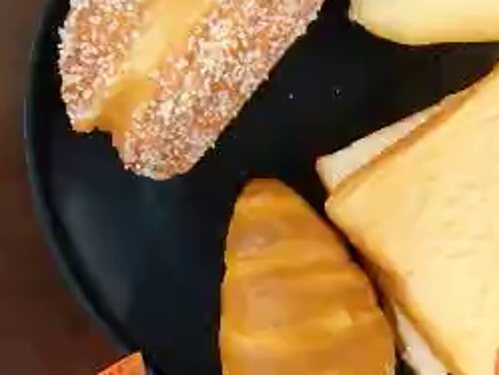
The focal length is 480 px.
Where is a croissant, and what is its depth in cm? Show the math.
Pixel: (307, 335)
Endpoints: (223, 364), (393, 364)
Apparent span = 393 - 223 = 170 px
Real span ≈ 6.3 cm
Depth = focal length · real span / apparent span = 480 · 6.3 / 170 = 17.8 cm
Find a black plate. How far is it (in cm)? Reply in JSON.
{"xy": [137, 243], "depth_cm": 19.5}
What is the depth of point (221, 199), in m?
0.202
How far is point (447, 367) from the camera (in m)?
0.197
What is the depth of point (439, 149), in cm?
18.2
